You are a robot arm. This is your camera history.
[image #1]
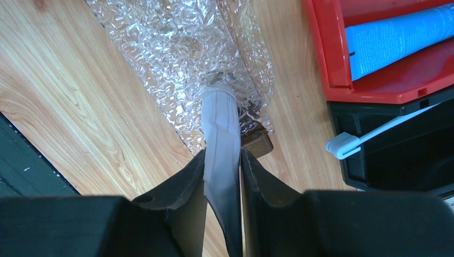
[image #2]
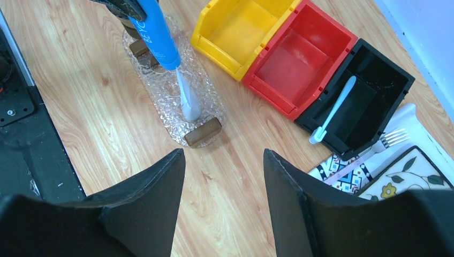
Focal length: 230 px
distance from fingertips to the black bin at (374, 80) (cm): 44.1
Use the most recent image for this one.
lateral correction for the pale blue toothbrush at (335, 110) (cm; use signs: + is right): +20.7
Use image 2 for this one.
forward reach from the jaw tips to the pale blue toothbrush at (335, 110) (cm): 21.0
